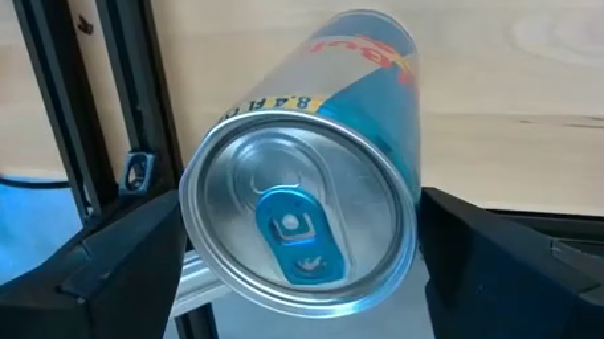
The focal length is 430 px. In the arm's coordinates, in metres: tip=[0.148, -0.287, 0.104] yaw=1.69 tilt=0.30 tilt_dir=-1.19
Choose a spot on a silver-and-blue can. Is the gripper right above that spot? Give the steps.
Silver-and-blue can: pixel (330, 211)
Spot straight below the gripper: (306, 210)
Error right in the picture: about 0.007 m
Error up in the picture: about 0.007 m
Picture right, in the arm's axes = (cos(yaw), sin(yaw)) = (cos(1.69), sin(1.69)) = (-0.119, 0.993)
Picture up, in the arm's axes = (-sin(yaw), cos(yaw)) = (-0.993, -0.119)
Move = error right * picture right + error up * picture up = 0.007 * (-0.119, 0.993) + 0.007 * (-0.993, -0.119) = (-0.008, 0.006) m
Goal = tip + move = (0.148, -0.287) + (-0.008, 0.006) = (0.140, -0.281) m
Length of the move = sqrt((-0.008)^2 + 0.006^2) = 0.010 m
Lined up (within 0.02 m)? 0.010 < 0.02, so yes
